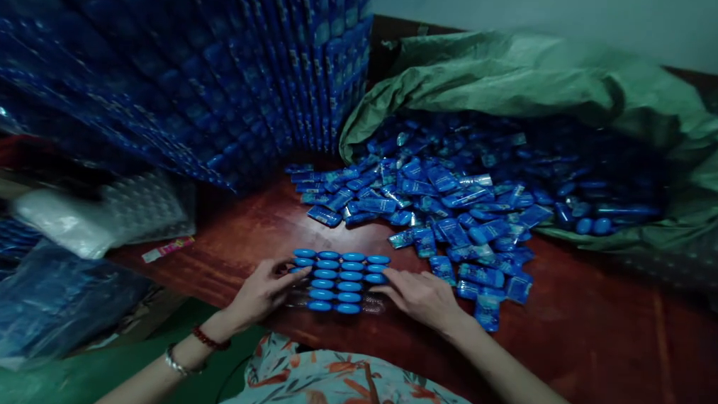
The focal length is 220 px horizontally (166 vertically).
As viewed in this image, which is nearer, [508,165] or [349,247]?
[349,247]

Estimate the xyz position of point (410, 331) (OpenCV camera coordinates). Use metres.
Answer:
(0.084, 0.281, 0.350)

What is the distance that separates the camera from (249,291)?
0.28 m

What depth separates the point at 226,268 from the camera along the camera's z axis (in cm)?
39.0

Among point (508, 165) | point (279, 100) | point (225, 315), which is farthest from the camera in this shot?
point (508, 165)

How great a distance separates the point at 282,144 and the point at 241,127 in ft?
0.43

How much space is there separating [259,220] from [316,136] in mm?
271

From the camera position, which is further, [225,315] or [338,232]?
[338,232]

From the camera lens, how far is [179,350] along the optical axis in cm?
23.9

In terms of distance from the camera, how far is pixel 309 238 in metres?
0.44

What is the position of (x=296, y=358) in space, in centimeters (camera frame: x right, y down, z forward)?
(-8.8, 29.1, 28.4)

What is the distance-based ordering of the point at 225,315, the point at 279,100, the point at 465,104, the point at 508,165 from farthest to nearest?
the point at 508,165 > the point at 279,100 > the point at 465,104 > the point at 225,315

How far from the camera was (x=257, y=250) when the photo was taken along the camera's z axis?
414 millimetres

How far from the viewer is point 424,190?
434mm

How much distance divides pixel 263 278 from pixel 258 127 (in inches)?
14.01

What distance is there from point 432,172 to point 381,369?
418 millimetres

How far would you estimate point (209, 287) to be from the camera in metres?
0.37

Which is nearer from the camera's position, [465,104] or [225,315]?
[225,315]

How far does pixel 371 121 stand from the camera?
1.424 feet

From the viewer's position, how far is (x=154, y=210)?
0.39m

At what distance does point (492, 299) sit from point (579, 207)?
27.7 cm

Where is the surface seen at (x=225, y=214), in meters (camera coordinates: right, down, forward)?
(-0.285, 0.037, 0.455)

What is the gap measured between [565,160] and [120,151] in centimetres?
82.7
